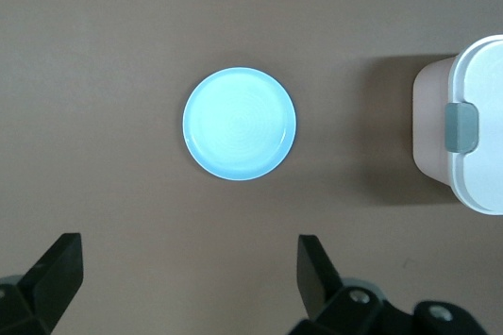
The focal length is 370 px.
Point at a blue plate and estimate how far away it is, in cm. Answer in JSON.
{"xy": [239, 123], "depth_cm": 61.3}
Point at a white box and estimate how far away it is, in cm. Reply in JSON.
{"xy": [484, 170], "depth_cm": 47.5}
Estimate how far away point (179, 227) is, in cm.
62.7
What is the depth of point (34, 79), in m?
0.61
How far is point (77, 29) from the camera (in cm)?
60.3
